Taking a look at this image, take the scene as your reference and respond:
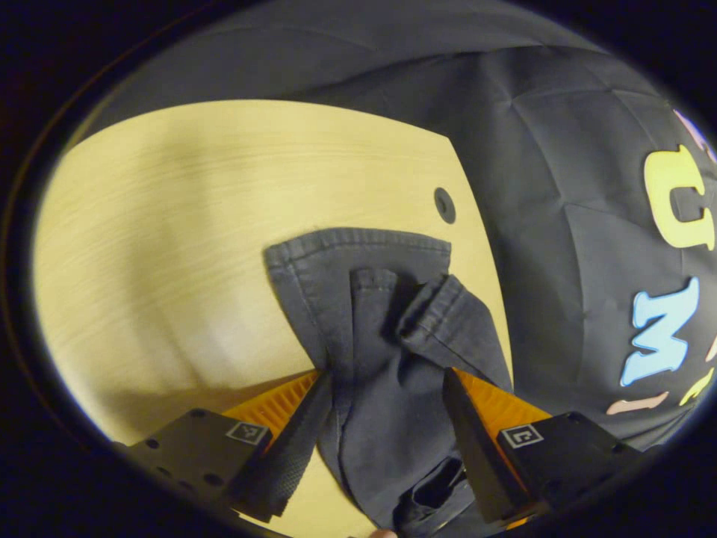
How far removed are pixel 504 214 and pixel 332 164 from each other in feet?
1.782

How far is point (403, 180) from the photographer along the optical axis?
277 mm

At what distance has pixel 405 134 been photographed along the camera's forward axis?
0.998 feet

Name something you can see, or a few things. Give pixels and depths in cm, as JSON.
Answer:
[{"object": "cuffs", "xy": [366, 285], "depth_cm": 18.4}]

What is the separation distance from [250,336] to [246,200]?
10.2cm

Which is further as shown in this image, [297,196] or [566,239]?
[566,239]

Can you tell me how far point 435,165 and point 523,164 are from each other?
35.8 cm

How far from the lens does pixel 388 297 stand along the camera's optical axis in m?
0.191

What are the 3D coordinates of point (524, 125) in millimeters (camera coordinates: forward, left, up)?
(425, -442, 467)

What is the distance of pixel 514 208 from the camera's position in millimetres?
522

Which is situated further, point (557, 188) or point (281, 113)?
point (557, 188)

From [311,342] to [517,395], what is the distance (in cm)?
88.4

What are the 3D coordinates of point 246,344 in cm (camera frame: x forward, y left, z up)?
(13.2, 7.2, -5.3)

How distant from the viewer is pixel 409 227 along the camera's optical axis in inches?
10.52

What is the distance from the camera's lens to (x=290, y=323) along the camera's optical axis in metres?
0.155

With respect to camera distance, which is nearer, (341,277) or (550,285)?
(341,277)

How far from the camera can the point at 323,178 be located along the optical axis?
0.643 ft

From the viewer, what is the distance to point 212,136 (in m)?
0.129
